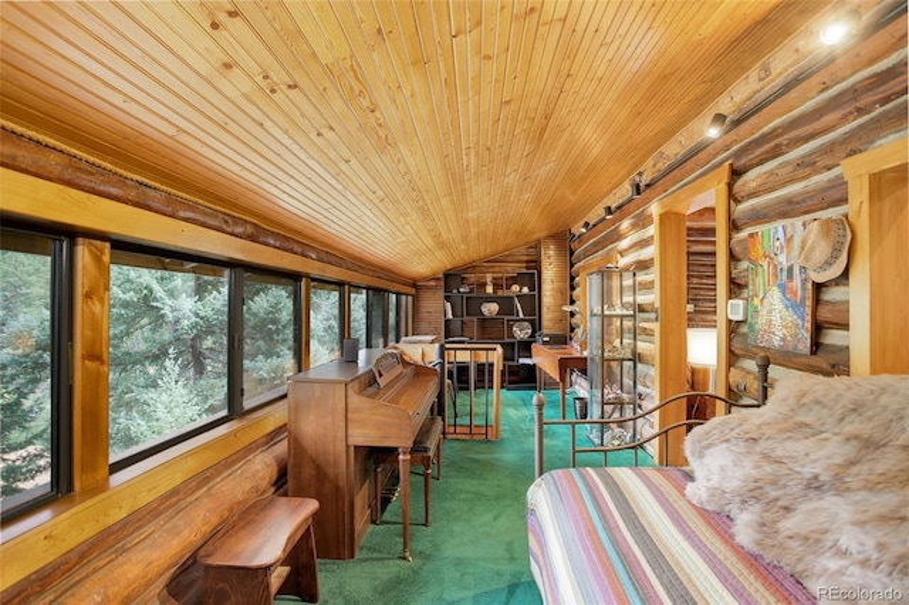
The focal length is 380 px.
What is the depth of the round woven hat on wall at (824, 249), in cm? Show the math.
Edges: (824, 217), (824, 282)
Real size ≈ 29.6 cm
Apparent size = 282 - 217 = 65 px
Distance from the camera = focal length · real size / apparent size = 380 · 29.6 / 65 = 173.0 cm
